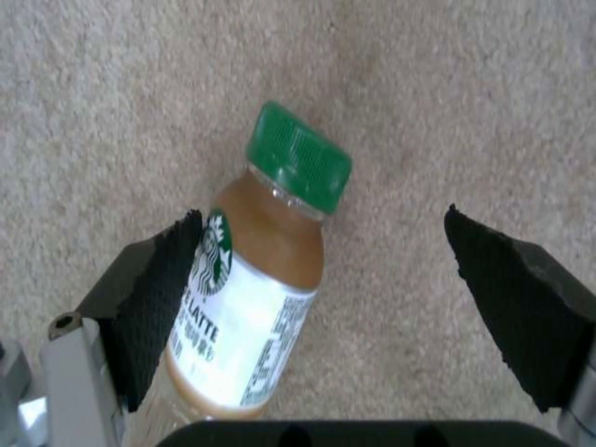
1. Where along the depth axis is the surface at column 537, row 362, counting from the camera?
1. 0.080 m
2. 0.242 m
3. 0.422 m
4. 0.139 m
1. 0.080 m
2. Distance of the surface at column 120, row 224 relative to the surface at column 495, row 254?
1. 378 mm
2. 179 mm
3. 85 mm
2. 179 mm
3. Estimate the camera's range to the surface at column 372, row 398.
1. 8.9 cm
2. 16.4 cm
2. 16.4 cm
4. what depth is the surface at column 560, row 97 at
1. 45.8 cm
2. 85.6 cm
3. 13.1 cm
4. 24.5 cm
3. 13.1 cm
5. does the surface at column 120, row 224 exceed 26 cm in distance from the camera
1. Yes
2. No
2. No
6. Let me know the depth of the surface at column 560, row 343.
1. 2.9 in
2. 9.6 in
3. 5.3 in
1. 2.9 in
